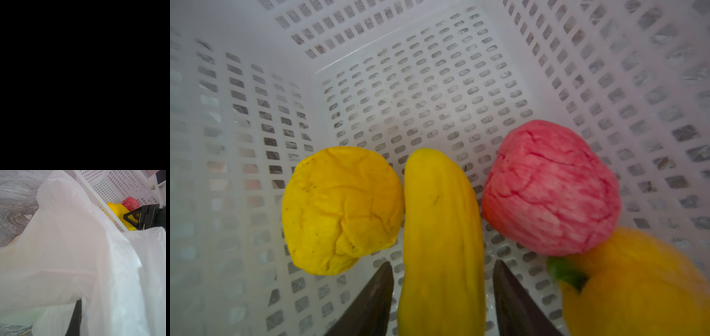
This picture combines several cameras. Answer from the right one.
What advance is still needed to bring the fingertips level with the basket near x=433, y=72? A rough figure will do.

13 cm

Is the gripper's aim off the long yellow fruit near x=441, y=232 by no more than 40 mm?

yes

